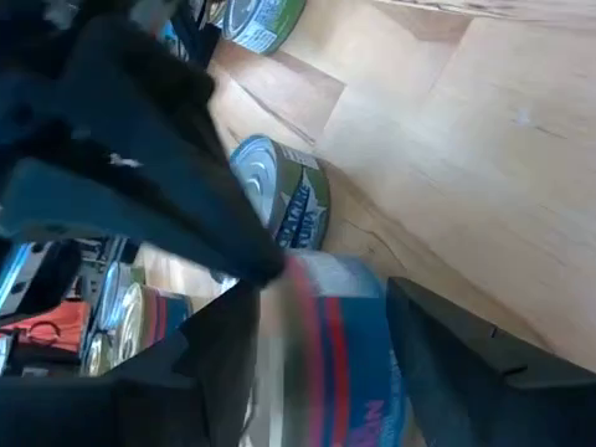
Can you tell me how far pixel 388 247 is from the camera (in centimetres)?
16.9

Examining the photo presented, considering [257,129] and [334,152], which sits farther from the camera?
[257,129]

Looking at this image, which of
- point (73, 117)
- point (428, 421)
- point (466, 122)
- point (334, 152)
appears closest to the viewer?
point (428, 421)

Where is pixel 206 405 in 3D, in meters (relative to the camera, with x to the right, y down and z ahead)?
(-0.014, 0.027, 0.060)

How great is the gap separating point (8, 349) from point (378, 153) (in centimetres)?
479.2

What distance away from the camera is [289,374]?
0.356 feet

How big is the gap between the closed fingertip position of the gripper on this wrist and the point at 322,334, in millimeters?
12

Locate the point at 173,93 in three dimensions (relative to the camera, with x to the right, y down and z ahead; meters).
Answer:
(-0.041, -0.042, 0.131)

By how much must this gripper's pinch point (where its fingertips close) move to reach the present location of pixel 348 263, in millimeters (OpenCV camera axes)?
(9, -6, 30)

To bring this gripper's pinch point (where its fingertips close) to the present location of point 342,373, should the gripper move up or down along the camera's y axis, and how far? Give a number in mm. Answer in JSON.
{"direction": "down", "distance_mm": 22}

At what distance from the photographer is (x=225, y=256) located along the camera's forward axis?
0.115 meters

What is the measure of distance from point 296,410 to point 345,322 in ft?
0.091

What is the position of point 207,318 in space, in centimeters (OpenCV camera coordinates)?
(-1.7, 1.8, 7.8)

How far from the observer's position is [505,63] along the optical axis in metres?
0.142

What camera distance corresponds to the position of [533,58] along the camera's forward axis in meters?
0.134

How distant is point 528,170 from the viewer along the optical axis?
127mm

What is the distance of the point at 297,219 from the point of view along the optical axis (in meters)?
0.198

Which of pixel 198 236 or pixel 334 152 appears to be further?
pixel 334 152

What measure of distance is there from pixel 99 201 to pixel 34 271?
6.2cm

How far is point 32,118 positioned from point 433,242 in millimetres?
139

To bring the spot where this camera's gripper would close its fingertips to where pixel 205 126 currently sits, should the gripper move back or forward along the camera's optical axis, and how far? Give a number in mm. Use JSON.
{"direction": "forward", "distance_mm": 33}

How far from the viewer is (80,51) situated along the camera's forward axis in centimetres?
10.3

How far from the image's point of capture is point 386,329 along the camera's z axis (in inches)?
4.80

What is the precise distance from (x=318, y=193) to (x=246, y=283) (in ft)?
0.374

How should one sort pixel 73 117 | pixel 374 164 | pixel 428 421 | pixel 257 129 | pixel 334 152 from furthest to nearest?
pixel 257 129 > pixel 334 152 > pixel 374 164 > pixel 73 117 > pixel 428 421

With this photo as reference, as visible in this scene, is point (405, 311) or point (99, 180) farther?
point (99, 180)
